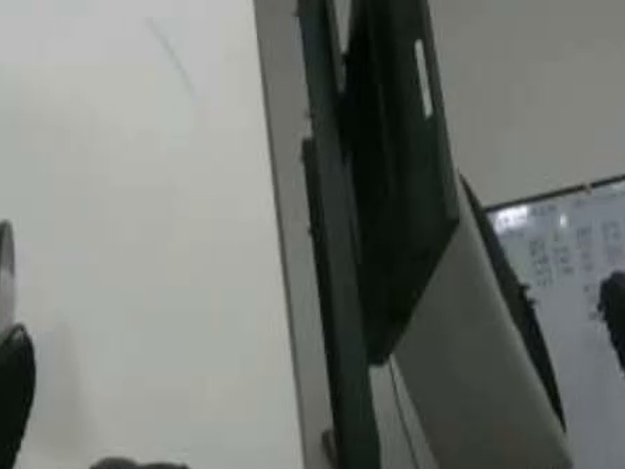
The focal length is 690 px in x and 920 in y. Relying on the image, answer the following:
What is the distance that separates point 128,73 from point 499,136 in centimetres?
229.4

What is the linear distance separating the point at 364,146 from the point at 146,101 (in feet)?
1.255

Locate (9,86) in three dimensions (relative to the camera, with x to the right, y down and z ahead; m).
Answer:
(-0.416, -0.153, 0.913)

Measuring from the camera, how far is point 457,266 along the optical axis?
5.947ft

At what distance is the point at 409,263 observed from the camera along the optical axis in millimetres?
963

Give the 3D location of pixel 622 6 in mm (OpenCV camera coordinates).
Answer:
(1350, -743, 3102)

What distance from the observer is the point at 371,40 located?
1.069m

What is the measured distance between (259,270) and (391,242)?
22.8cm

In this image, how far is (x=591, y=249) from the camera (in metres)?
2.846

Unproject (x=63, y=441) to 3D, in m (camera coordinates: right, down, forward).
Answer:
(-0.315, 0.198, 0.841)

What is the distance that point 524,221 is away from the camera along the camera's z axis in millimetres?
2857

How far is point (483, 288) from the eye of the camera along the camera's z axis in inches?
70.99

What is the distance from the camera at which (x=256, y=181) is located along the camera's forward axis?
90.8 cm

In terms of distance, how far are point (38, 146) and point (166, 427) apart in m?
0.334

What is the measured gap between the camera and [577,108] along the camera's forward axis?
299.9 centimetres

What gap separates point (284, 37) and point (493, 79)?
912 millimetres

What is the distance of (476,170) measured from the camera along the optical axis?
2.935m

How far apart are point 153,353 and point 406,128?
406 mm
